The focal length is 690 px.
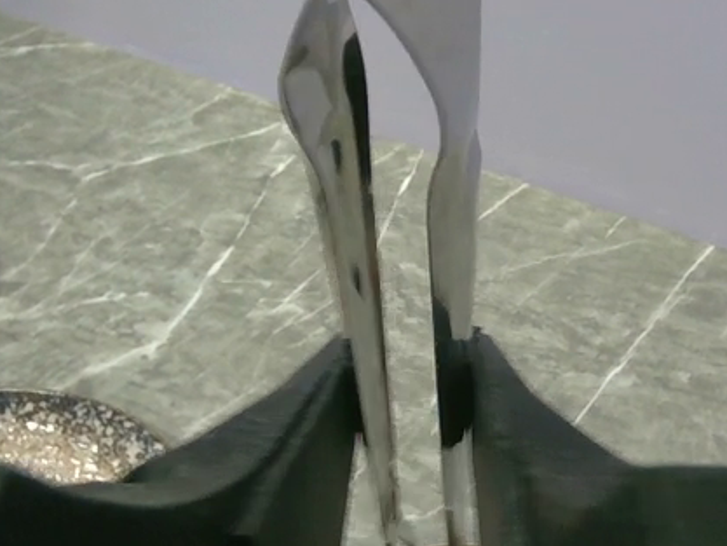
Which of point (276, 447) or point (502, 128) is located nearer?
point (276, 447)

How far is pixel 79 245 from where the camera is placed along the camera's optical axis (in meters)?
0.500

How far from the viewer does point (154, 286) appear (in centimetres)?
47.3

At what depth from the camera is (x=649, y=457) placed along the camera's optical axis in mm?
379

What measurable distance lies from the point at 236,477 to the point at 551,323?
1.300 ft

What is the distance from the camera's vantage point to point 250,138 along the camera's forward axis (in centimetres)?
58.3

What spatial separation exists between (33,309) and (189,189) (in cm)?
14.1

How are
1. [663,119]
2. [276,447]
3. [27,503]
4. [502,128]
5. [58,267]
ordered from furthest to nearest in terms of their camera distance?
[502,128] > [58,267] > [663,119] > [276,447] > [27,503]

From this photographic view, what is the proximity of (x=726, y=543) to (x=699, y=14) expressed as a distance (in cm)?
45.4

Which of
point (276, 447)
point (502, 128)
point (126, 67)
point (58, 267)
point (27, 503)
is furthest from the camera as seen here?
point (126, 67)

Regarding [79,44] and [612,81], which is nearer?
[612,81]

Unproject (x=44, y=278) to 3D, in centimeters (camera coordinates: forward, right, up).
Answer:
(48.0, -21.2, -0.3)

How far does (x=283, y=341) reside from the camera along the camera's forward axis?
44.1 cm

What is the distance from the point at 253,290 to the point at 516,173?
230mm

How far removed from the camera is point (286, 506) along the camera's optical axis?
8.5 cm

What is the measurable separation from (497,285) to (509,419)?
38.3cm

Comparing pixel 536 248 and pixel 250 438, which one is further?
pixel 536 248

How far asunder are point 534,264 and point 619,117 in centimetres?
12.2

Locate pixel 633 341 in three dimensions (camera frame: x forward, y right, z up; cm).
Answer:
(43.5, 17.7, -4.5)

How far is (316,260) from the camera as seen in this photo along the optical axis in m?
0.487

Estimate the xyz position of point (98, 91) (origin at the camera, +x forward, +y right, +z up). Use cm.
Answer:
(63.0, -23.3, 16.1)

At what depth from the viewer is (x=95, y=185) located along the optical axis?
0.543 meters

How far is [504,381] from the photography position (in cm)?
11.1
